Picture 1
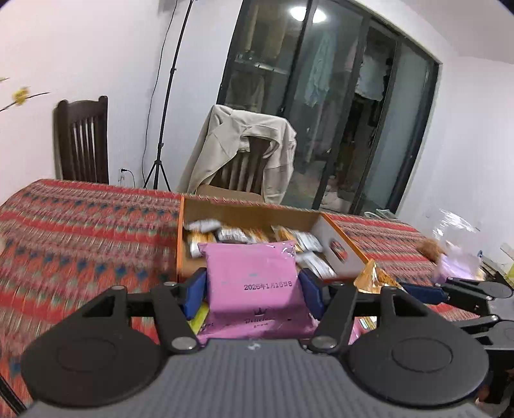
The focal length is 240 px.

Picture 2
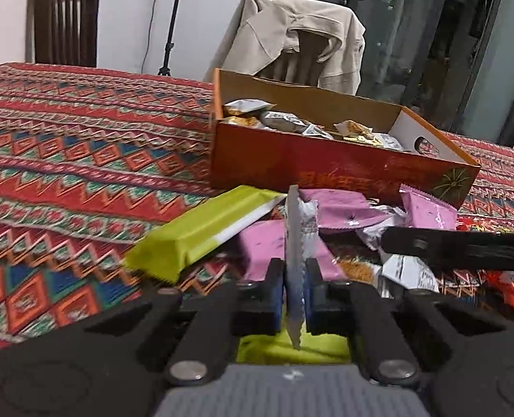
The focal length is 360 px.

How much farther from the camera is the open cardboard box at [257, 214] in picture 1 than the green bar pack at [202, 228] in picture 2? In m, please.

0.3 meters

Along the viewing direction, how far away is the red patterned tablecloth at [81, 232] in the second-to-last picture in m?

0.4 meters

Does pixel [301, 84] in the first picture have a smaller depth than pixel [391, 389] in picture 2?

No

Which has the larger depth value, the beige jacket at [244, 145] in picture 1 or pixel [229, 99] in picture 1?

Pixel [229, 99] in picture 1

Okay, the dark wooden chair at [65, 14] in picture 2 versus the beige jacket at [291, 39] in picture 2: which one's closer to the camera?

The dark wooden chair

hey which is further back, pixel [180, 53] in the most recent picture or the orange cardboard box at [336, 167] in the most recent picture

Pixel [180, 53] in the most recent picture

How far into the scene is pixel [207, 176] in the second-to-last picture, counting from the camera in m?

1.2 meters

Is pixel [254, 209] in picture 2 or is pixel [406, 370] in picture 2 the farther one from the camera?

Pixel [254, 209] in picture 2

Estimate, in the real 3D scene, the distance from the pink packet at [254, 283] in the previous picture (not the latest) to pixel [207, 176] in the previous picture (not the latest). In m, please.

1.1 meters

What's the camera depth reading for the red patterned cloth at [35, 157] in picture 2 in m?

0.3 meters

